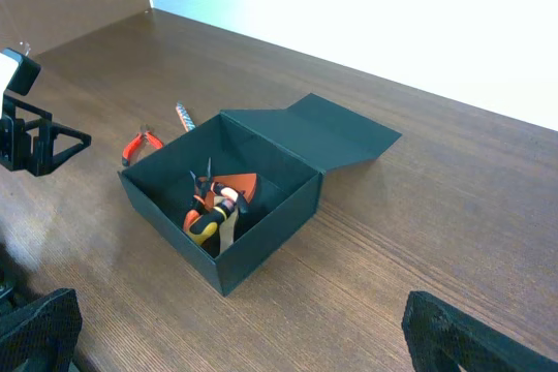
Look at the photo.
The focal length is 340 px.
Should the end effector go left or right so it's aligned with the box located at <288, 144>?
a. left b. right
b
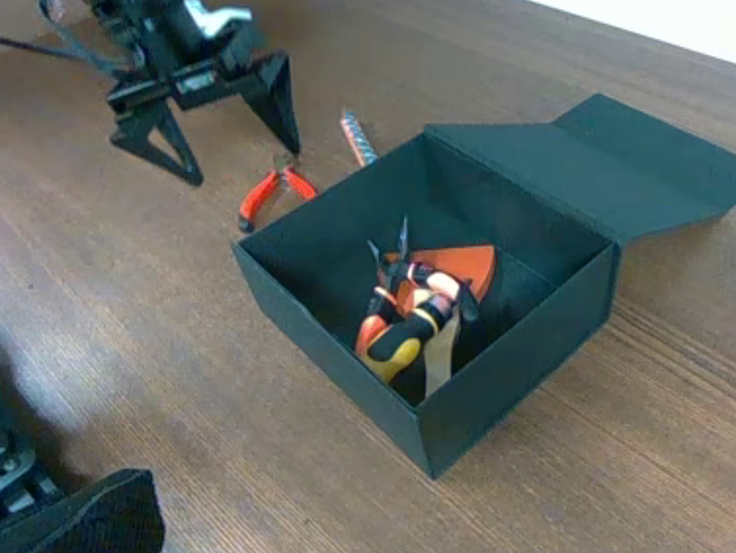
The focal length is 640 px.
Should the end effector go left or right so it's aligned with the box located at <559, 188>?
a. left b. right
b
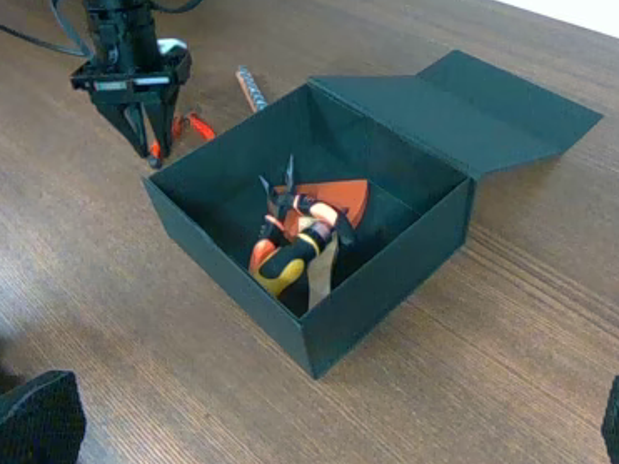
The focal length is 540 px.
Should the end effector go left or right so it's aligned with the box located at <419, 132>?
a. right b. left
a
